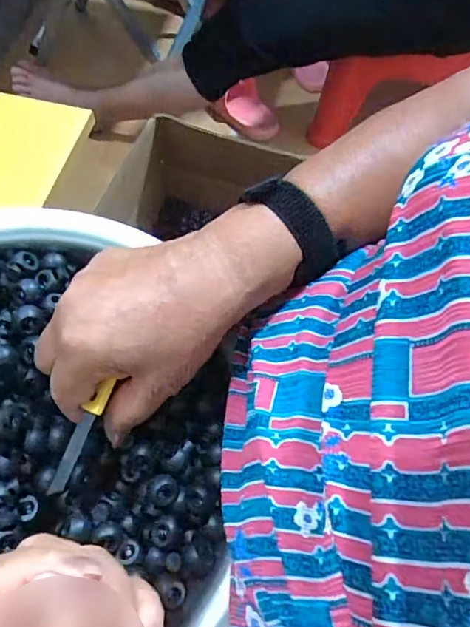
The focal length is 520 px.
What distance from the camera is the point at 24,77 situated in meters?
1.029

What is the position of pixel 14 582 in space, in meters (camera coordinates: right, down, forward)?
(-0.079, 0.096, 0.189)

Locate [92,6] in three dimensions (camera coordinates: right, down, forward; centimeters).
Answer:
(-36.8, -79.9, 129.9)

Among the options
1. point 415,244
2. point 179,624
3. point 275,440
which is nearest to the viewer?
point 415,244

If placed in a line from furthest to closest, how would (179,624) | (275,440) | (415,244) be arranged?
(179,624) → (275,440) → (415,244)

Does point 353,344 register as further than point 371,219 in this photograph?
No

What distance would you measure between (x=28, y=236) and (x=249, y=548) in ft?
0.749

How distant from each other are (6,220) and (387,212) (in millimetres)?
237

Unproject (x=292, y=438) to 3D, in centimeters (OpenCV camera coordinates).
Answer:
(2.6, 5.5, 23.4)

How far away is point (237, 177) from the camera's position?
2.809 feet

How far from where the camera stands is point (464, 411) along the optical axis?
0.526ft

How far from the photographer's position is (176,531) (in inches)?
11.78

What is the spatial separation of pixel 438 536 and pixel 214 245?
0.168m

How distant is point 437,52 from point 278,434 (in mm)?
827

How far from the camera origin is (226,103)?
3.804 feet

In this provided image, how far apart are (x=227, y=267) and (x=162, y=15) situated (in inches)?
51.88

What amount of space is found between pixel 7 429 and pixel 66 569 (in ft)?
0.417

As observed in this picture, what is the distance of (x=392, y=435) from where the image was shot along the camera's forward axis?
18.3 cm

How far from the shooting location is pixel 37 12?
1193 millimetres

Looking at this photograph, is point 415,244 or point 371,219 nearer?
point 415,244

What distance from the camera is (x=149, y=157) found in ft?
2.730

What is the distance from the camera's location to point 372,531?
17.7cm
